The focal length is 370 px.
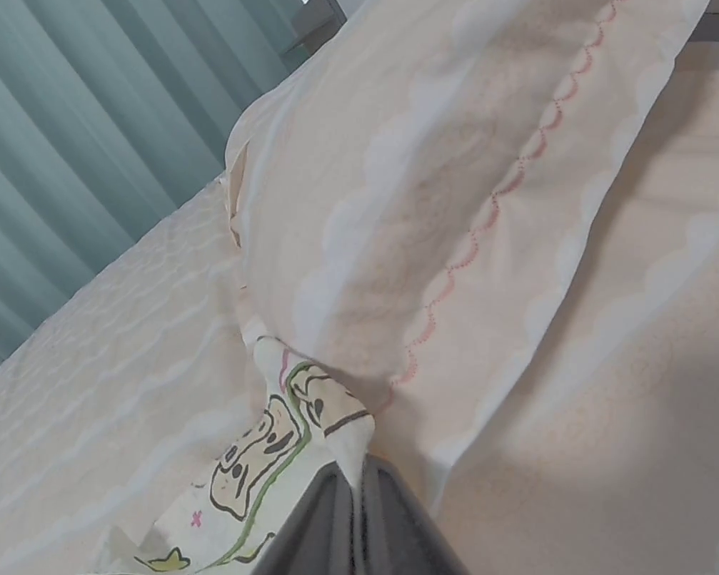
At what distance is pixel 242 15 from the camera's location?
38.29 inches

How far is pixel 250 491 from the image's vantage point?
4.51 inches

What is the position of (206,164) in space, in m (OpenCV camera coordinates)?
(-0.503, -0.404, 1.123)

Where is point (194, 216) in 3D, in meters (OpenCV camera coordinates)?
(-0.276, -0.118, 0.578)

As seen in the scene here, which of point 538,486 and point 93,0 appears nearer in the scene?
point 538,486

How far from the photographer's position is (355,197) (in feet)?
0.387

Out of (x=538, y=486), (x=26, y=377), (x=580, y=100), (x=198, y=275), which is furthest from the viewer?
(x=26, y=377)

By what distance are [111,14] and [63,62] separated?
0.205 meters

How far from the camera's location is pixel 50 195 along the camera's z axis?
947 mm

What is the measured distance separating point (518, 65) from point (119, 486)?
0.281 meters

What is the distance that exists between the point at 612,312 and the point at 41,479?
0.408 meters

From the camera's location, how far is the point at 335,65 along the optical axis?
0.452 ft

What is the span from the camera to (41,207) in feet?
3.114

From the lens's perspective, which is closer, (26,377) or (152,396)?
(152,396)

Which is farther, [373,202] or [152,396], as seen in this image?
[152,396]

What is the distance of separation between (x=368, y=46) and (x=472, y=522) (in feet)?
0.561

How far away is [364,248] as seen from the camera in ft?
0.381

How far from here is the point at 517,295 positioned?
0.112 metres

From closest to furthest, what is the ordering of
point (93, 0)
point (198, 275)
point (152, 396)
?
point (152, 396) → point (198, 275) → point (93, 0)

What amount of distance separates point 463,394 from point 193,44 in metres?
1.279

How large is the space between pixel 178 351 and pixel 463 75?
0.246m

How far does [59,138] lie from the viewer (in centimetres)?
89.4

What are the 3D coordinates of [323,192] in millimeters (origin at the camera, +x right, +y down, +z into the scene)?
(-12, -33, 126)
